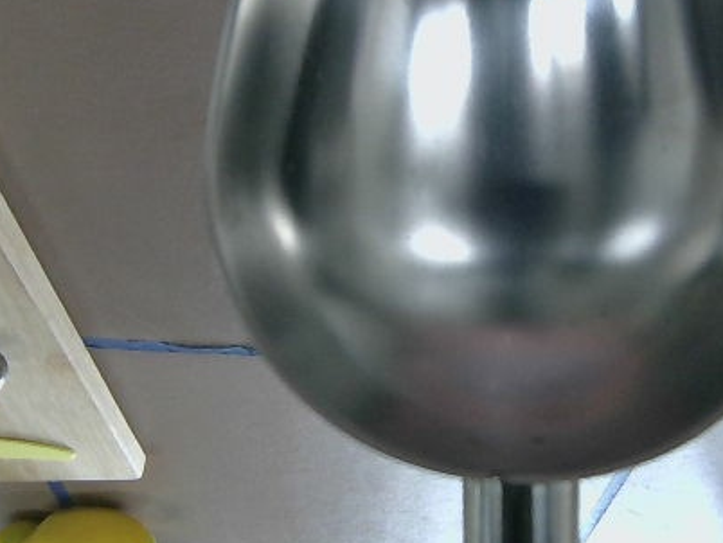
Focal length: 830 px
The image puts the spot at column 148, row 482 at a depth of 61.1 centimetres.
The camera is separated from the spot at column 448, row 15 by 9.0 centimetres.
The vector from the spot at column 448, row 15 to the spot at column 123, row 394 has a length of 45.7 centimetres.
